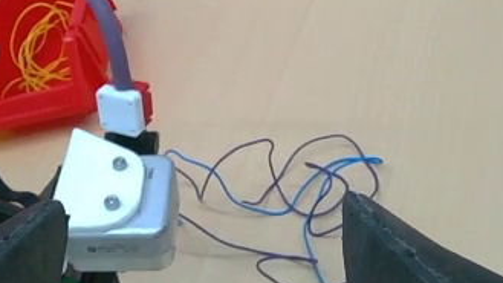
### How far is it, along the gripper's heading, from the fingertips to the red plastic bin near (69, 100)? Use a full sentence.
The forward distance from the fingertips along the gripper's axis to the red plastic bin is 0.300 metres.

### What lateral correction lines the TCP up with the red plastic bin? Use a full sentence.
The side-to-side move that centers the gripper on the red plastic bin is 0.134 metres left.

